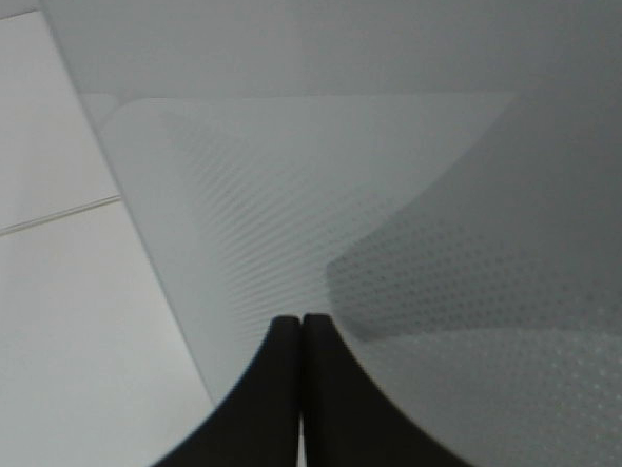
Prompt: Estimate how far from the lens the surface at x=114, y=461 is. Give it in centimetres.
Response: 28.6 centimeters

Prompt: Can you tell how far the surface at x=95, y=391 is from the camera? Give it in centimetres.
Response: 31.9 centimeters

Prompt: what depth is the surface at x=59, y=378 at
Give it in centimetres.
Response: 33.0 centimeters

